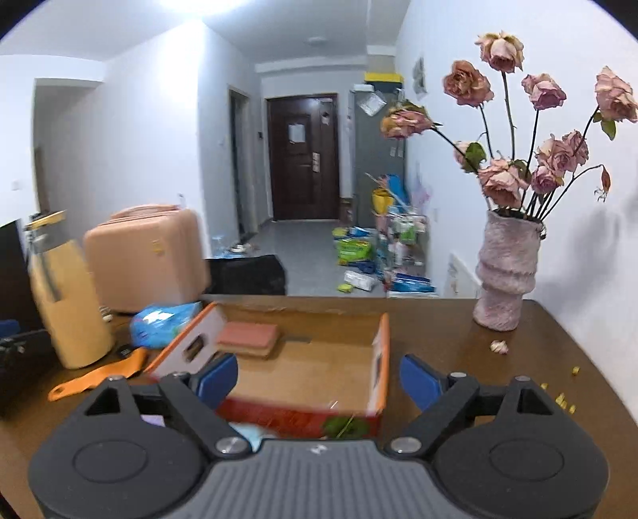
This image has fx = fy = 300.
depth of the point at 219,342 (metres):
0.505
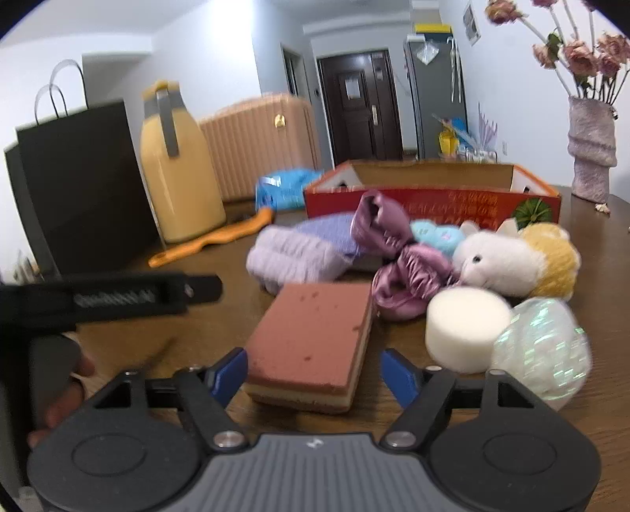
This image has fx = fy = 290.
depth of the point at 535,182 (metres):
0.314
